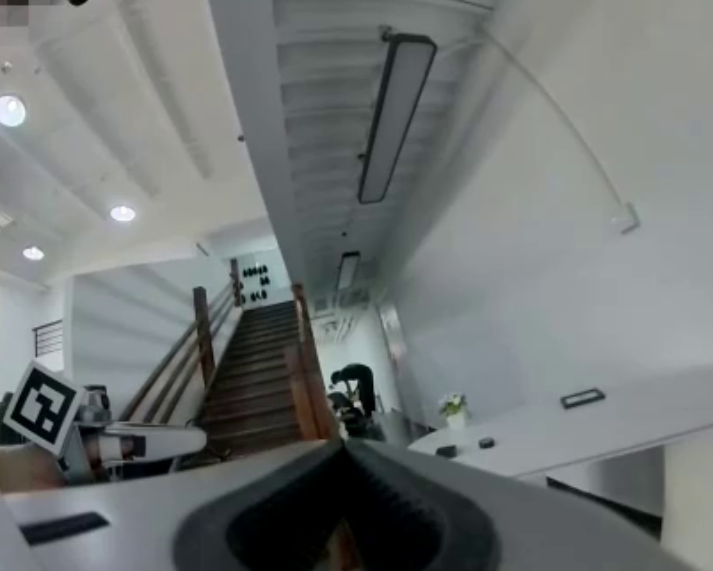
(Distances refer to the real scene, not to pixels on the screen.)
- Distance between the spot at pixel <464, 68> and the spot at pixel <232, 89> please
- 1.40 metres or so.
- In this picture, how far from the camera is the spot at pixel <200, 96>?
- It's 3.60 metres away.
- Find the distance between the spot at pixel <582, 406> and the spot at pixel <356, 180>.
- 2.23 metres or so.
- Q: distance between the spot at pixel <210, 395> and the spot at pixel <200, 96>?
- Estimated: 4.60 metres.
